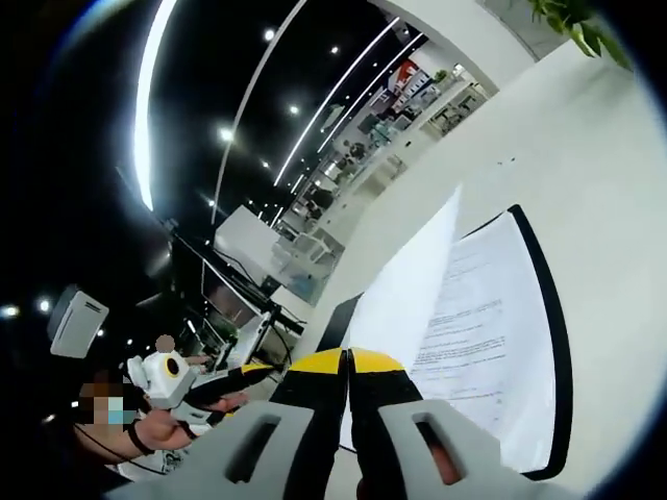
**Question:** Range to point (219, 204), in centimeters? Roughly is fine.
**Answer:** 418 centimeters.

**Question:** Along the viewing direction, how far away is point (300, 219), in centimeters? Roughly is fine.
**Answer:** 502 centimeters.

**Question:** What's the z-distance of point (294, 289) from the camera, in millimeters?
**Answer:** 4194 millimeters.

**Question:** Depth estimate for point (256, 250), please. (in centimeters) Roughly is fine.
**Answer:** 435 centimeters.

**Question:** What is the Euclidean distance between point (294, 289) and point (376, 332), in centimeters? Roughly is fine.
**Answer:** 401 centimeters.

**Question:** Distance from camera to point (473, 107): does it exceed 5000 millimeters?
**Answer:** No.

